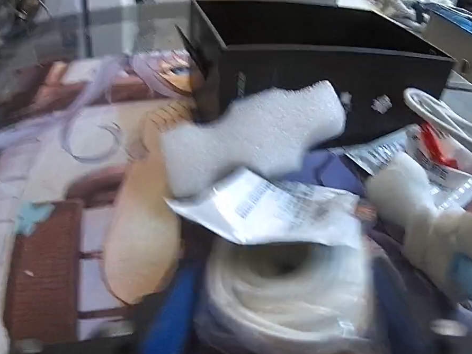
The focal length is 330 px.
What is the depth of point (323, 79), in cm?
17.2
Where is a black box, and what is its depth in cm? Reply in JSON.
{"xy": [249, 47], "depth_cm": 15.3}
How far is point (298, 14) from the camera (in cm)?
25.0
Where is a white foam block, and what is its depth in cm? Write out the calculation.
Location: (266, 131)
Edges: (166, 168), (343, 109)
Size in pixels = sqrt((343 - 166)^2 + (168 - 109)^2) = 187 px
Actual size ≈ 9.1 cm
Depth = focal length * actual size / size in pixels = 330 * 9.1 / 187 = 16.1 cm
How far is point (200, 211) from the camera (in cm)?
11.7
